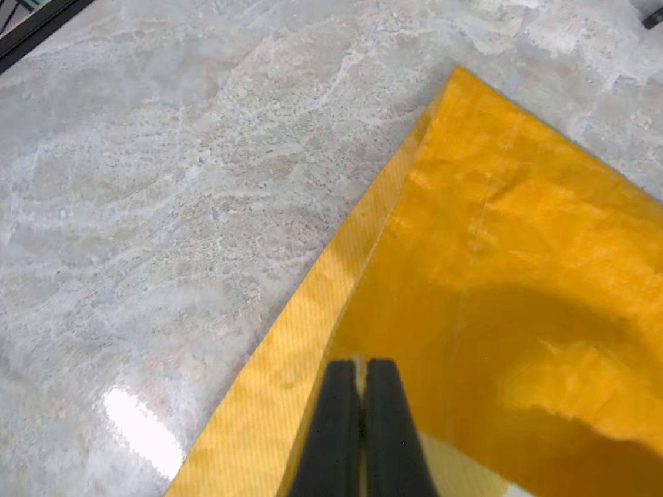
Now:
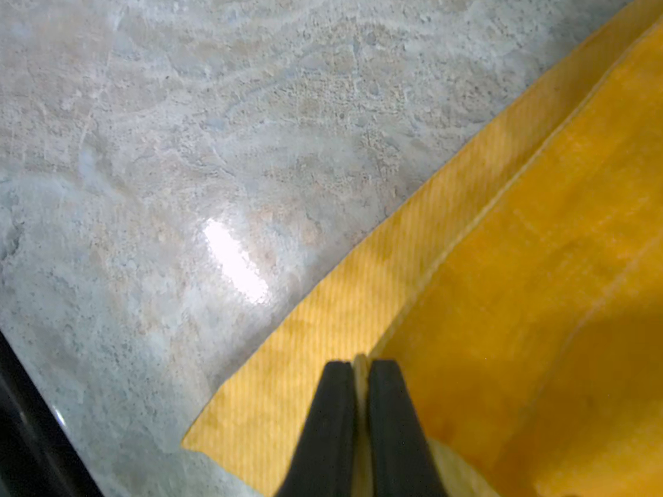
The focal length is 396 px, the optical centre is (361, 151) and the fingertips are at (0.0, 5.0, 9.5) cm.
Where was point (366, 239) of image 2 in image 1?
[248, 362]
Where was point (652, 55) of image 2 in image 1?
[425, 162]
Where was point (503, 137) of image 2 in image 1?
[335, 255]
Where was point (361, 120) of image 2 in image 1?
[226, 268]
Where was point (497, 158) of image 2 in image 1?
[334, 270]
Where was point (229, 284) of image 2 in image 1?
[130, 437]
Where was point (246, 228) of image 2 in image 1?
[141, 382]
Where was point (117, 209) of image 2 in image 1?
[16, 401]
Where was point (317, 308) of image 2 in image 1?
[216, 434]
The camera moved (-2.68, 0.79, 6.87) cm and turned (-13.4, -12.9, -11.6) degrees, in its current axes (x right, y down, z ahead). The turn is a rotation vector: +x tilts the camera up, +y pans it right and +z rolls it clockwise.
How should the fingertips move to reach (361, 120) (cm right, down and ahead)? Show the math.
Same point in image 1: (226, 268)
Lens distortion: small
Without the rotation = (226, 268) rotated by (13.4, 12.9, 11.6) degrees = (313, 151)
Disparity in x = 313 − 361 = -48 px
Pixels from centre = 313 − 361 = -48 px
Depth = (focal length × move right − pixels from centre × move ahead) ÷ disparity = (396 × (-2.68) − (-48) × 6.87) ÷ (-48) = (-1061.28 − (-329.76)) ÷ (-48) = -731.52 ÷ (-48) = 15.2 cm
Right of the camera = (x − centre x) × depth ÷ focal length = (361 − 361) × 15.2 ÷ 396 = 0.0 cm
Down from the camera = (y − centre y) × depth ÷ focal length = (120 − 151) × 15.2 ÷ 396 = -1.2 cm
From the fingertips = (right, down, depth) − fingertips = (0.0, -1.2, 15.2) − (0.0, 5.0, 9.5) = (0.0, -6.2, 5.7) cm
Between the fingers? no
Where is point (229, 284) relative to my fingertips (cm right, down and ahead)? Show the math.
Same point in image 1: (130, 437)
Lens distortion: small, but non-square pixels can throw off triangulation
Depth ≈ 15.4 cm
Right of the camera ≈ -5.1 cm
Down from the camera ≈ 4.8 cm
From the fingertips = (right, down, depth) − fingertips = (-5.1, 4.8, 15.4) − (0.0, 5.0, 9.5) = (-5.1, -0.2, 5.9) cm
Between the fingers? no
